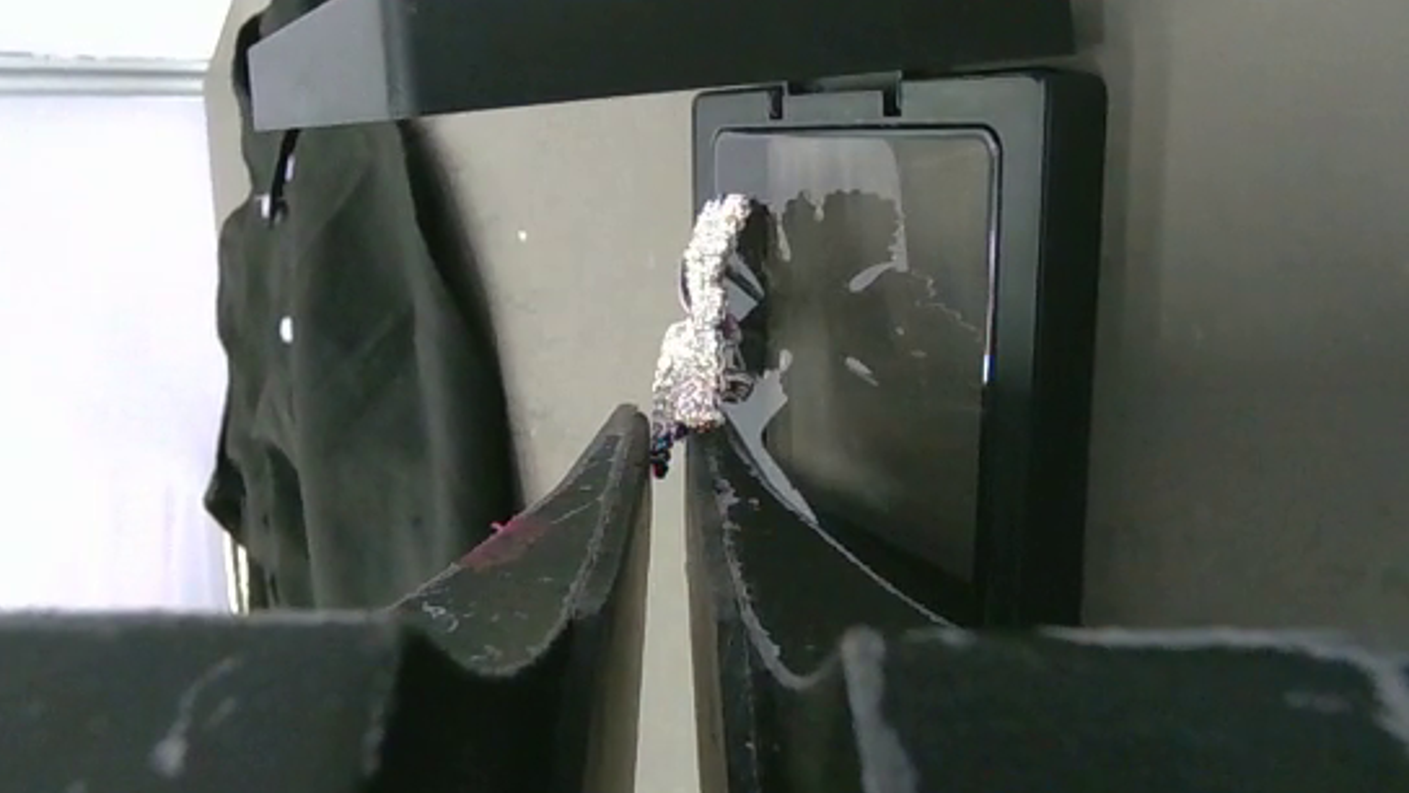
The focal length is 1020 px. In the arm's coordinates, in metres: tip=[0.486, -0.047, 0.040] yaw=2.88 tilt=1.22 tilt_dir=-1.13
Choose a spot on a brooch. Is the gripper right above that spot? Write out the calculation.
Brooch: pixel (710, 314)
Where the gripper would land: (782, 405)
Offset right in the image ~ 0.010 m, after correcting for the viewing angle (in raw pixels, the point is left of the landing spot)
Offset up in the image ~ 0.016 m
Image right, in the arm's axes = (cos(yaw), sin(yaw)) = (cos(2.88), sin(2.88)) = (-0.966, 0.259)
Image up, in the arm's axes = (-sin(yaw), cos(yaw)) = (-0.259, -0.966)
Move = offset right * image right + offset up * image up = 0.010 * (-0.966, 0.259) + 0.016 * (-0.259, -0.966) = (-0.014, -0.013) m
Target = tip + move = (0.486, -0.047) + (-0.014, -0.013) = (0.472, -0.060) m
Length of the move = sqrt((-0.014)**2 + (-0.013)**2) = 0.019 m
Lined up (within 0.02 m)? 0.019 < 0.02, so yes
